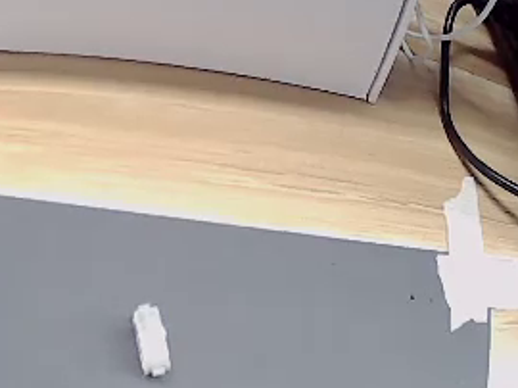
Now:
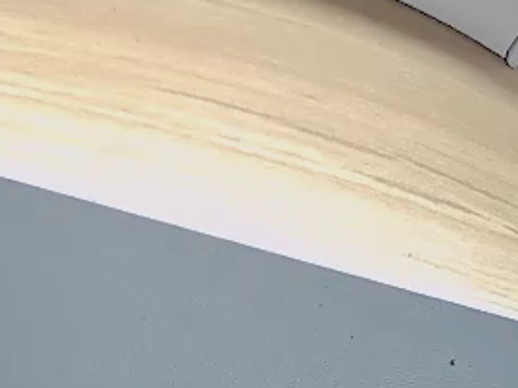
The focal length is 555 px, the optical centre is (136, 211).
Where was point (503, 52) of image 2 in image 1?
[364, 95]
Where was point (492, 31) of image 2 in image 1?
[353, 84]
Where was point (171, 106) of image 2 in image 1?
[176, 166]
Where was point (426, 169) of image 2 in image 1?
[307, 176]
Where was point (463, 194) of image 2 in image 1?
[331, 185]
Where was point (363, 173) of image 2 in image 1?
[272, 184]
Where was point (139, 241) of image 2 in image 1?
[171, 227]
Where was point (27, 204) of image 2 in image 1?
[117, 219]
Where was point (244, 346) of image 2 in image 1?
[226, 265]
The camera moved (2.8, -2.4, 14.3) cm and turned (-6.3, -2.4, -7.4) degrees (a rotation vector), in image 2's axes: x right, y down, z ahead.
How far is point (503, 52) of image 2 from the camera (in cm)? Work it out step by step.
In image 1: (364, 95)
Lens distortion: too large to triangulate
Estimated depth ≈ 13.2 cm
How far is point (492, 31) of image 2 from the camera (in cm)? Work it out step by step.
In image 1: (353, 84)
Lens distortion: too large to triangulate
Estimated depth ≈ 12.7 cm
